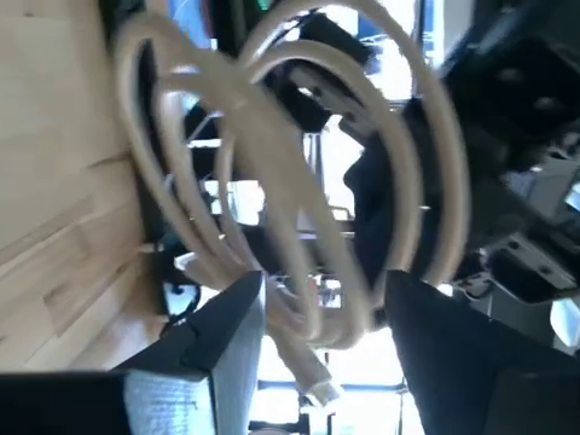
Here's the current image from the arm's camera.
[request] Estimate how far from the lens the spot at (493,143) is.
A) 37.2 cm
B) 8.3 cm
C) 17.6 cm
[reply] C) 17.6 cm
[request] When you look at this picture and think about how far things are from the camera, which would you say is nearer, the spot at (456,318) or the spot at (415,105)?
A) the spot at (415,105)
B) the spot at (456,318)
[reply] B) the spot at (456,318)
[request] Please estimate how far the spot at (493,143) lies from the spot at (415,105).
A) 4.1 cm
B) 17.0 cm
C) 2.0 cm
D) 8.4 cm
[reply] A) 4.1 cm
